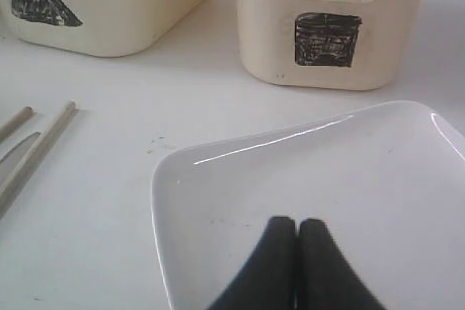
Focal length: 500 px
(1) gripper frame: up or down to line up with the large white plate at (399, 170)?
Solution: down
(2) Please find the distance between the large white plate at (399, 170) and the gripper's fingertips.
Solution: approx. 27.5 centimetres
